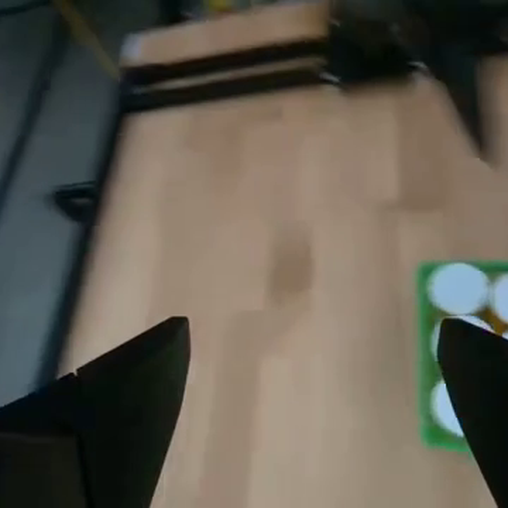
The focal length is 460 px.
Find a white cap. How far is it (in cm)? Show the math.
Location: (459, 282)
Endpoints: (428, 288), (487, 288)
Apparent span = 487 - 428 = 59 px
True span ≈ 4.6 cm
Depth = focal length * true span / apparent span = 460 * 4.6 / 59 = 35.9 cm
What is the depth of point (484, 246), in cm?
45.5
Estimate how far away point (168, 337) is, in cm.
9.5
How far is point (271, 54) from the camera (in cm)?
64.6
